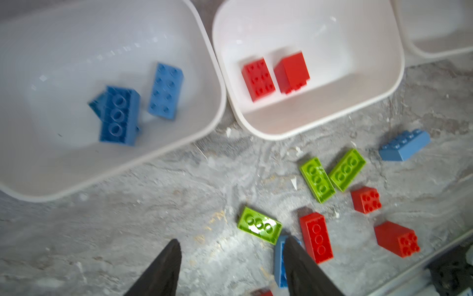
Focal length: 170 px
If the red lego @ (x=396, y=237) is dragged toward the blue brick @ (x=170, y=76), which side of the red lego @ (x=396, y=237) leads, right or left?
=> left
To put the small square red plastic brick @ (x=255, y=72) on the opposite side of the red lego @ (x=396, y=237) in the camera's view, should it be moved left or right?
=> right
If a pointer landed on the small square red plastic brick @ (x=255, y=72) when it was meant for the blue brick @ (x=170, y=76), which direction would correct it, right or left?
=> left
